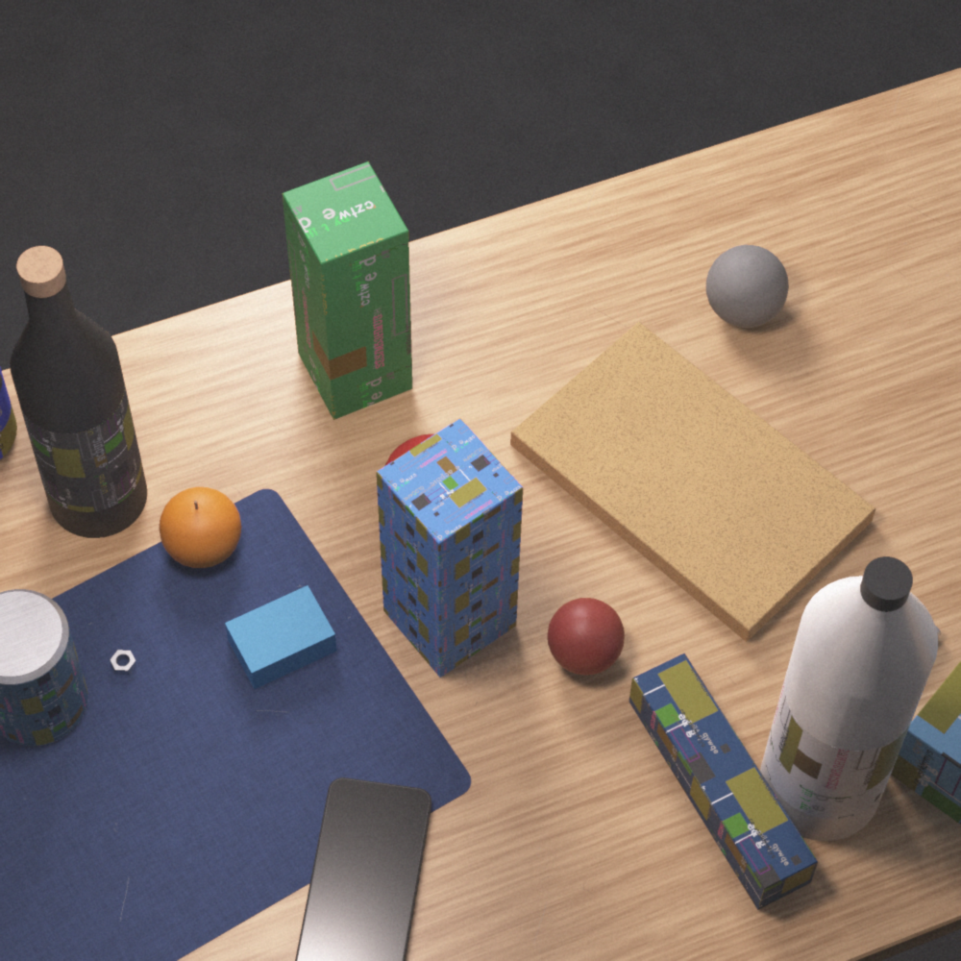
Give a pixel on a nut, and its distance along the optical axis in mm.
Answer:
[120,656], 1746 mm

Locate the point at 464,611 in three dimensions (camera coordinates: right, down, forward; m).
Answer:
(-0.011, 0.093, 1.684)

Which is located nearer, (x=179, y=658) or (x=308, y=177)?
(x=179, y=658)

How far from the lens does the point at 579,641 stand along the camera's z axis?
1.71 m

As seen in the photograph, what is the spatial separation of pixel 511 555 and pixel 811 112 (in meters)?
1.65

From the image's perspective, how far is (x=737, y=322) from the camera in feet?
6.17

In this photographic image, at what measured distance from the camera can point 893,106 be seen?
6.657 ft

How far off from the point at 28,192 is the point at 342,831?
5.305 feet

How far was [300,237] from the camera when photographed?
5.621 feet

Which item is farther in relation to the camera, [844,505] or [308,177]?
[308,177]

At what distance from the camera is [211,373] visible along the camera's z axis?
1.88m

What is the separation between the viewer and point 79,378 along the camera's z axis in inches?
64.35

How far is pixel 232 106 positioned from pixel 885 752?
183.3cm

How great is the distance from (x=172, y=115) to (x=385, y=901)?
172.8cm

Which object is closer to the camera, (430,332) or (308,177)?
(430,332)

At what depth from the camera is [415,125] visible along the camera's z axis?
10.323 feet

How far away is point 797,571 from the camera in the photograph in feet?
5.81

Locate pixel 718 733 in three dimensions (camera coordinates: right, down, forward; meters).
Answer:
(0.169, 0.180, 1.681)
